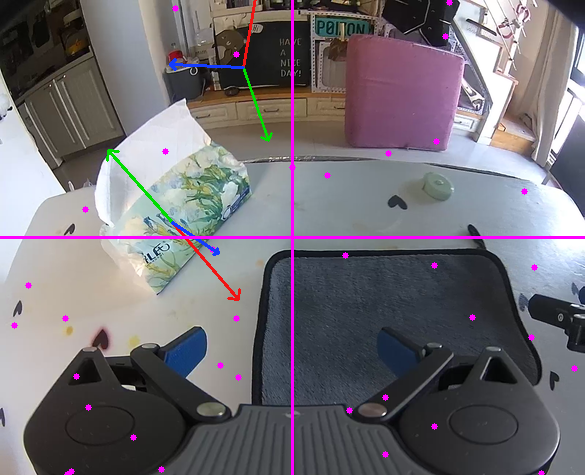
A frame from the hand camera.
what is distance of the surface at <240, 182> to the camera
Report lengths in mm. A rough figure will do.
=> ~302 millimetres
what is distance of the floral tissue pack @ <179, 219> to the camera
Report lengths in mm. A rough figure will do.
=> ~252 millimetres
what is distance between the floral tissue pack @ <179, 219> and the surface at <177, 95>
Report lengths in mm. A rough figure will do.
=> ~1854 millimetres
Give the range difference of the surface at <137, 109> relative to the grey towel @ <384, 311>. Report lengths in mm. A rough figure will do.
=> ~1247 millimetres
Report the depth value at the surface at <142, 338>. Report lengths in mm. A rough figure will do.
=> ~248 millimetres
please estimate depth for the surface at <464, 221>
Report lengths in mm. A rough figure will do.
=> ~320 millimetres
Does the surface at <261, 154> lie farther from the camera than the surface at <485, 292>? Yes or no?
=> yes
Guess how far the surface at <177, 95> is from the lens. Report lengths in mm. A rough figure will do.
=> ~1524 millimetres
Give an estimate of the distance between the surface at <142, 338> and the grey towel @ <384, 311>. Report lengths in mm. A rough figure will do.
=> ~247 millimetres
